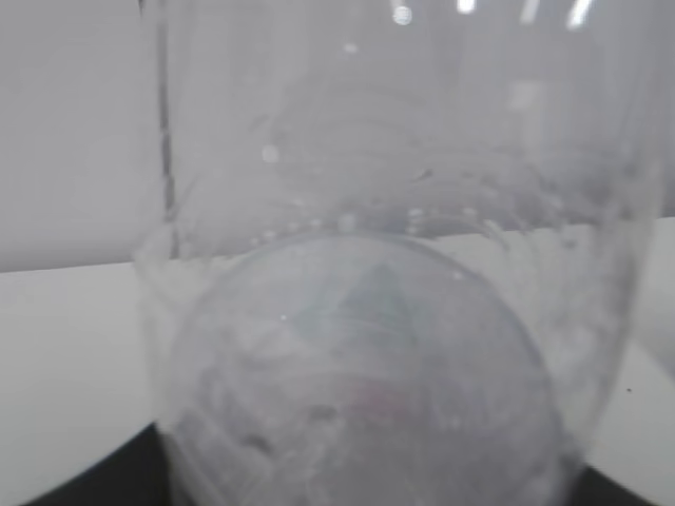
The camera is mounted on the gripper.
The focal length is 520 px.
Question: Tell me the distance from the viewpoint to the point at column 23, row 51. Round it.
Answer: Around 0.28m

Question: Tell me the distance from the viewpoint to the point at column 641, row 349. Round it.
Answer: Around 0.31m

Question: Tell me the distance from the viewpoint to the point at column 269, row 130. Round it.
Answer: Around 0.32m

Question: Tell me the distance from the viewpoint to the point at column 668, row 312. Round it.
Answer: Around 0.35m

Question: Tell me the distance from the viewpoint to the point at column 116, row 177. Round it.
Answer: Around 0.32m

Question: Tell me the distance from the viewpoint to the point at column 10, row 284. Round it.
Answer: Around 0.32m

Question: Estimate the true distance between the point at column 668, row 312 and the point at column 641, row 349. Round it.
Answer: Around 0.06m

